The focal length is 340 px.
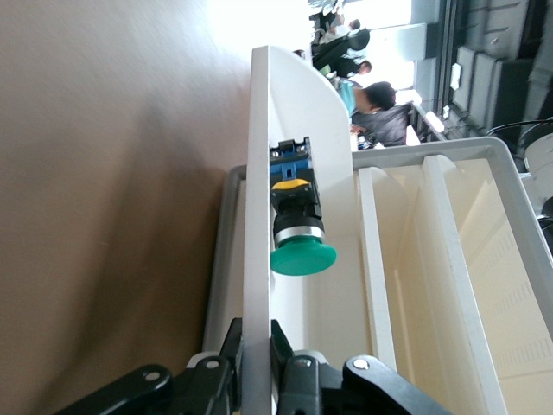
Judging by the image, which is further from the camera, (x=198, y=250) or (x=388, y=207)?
(x=388, y=207)

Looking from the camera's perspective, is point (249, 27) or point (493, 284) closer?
point (493, 284)

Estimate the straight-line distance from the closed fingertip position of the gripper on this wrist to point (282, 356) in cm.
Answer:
4.3

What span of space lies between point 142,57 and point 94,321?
173mm

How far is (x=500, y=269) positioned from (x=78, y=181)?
37.9 cm

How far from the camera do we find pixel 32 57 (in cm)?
14.9

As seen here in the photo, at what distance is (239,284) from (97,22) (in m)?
0.226

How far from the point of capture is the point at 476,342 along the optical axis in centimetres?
24.1

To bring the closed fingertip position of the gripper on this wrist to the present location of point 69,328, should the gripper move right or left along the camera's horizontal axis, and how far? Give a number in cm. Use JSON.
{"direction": "left", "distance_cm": 9.1}

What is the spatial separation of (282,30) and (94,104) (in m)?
0.711

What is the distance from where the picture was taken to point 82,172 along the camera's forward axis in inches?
6.82

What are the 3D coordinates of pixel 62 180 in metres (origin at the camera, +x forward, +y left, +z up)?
(0.161, 0.105, 0.015)

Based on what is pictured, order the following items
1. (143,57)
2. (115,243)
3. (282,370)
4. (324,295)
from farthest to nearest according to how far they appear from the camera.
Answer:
(324,295) → (143,57) → (115,243) → (282,370)

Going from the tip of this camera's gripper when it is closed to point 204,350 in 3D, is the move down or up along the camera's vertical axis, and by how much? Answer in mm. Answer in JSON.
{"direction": "down", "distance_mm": 57}

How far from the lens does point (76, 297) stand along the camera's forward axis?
0.165 m

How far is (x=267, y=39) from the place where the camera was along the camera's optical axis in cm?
62.3

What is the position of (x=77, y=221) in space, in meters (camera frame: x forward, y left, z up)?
(0.168, 0.102, -0.005)

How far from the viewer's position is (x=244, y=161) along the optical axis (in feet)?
1.461

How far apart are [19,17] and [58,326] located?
13.8cm

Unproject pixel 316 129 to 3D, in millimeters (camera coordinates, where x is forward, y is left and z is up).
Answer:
(300, -34, 73)

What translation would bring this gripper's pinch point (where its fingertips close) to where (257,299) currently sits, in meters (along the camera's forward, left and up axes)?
(-0.018, -0.001, 0.024)

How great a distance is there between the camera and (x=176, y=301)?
0.847 ft

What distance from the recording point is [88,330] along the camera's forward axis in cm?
17.2

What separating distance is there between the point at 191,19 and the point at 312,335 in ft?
1.026

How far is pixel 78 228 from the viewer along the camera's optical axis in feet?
0.554

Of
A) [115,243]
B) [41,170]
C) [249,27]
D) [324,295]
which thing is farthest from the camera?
[249,27]
